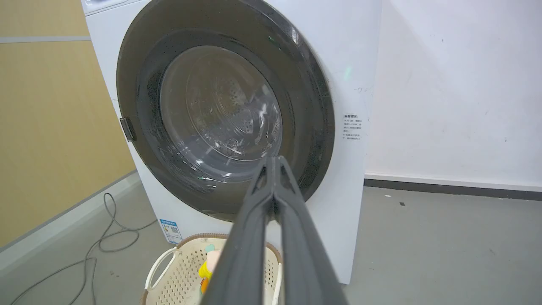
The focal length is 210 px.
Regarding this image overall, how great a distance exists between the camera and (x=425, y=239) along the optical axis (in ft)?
2.179

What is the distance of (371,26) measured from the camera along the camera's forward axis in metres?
0.291

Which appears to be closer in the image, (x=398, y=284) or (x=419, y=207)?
(x=398, y=284)

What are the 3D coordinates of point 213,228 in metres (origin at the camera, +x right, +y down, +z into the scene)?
(-0.166, 0.222, 0.600)

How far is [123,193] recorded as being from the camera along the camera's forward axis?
109.3cm

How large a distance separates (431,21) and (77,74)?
1354 mm

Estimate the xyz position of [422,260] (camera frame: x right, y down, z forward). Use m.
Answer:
(0.453, 0.324, 0.601)

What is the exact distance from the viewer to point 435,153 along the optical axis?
78.4 cm

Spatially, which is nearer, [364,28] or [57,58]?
[364,28]

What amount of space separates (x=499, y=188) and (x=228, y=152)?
1.032 metres

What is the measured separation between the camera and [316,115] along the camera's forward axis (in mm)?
333

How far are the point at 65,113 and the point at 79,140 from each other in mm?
125

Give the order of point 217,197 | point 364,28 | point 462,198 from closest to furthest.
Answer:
point 364,28 < point 217,197 < point 462,198

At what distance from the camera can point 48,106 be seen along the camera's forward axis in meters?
0.771

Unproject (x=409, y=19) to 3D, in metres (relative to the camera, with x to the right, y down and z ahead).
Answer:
(0.444, -0.426, 0.641)

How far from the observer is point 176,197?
0.593 metres

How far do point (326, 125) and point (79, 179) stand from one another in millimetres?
1119

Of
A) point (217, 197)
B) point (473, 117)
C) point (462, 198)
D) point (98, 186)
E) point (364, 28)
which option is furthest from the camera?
point (98, 186)

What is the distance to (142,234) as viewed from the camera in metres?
0.806

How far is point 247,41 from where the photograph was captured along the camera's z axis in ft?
1.061

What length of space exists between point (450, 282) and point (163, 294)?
747mm

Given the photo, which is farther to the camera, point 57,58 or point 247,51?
point 57,58

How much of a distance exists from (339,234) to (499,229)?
0.649 m
